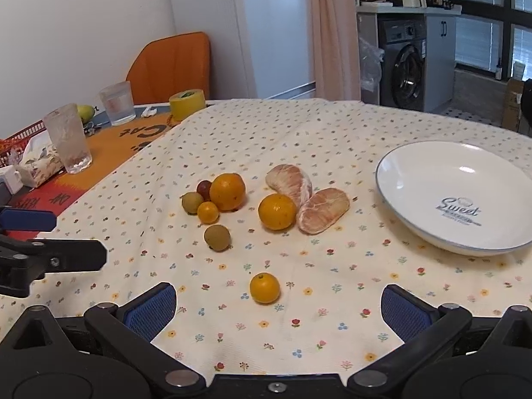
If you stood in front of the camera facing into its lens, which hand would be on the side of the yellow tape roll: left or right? right
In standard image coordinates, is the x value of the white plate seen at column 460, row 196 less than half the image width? no
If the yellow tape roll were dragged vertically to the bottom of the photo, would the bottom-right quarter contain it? no
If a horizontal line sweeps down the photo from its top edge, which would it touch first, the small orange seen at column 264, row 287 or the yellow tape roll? the yellow tape roll
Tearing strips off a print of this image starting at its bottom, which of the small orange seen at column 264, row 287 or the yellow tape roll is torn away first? the small orange
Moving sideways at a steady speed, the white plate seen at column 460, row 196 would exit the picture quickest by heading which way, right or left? right
